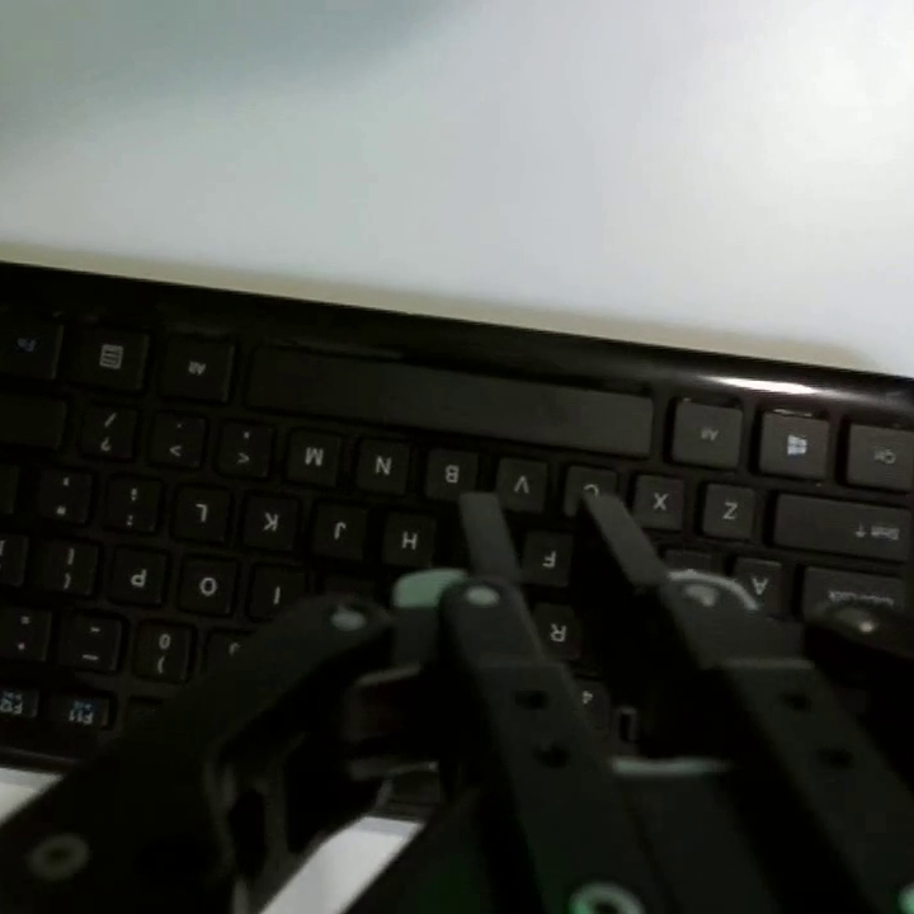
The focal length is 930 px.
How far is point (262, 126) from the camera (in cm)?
27.7
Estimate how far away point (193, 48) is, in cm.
27.7
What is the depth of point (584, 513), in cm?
16.8
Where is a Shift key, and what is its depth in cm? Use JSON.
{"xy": [846, 528], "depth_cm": 25.2}
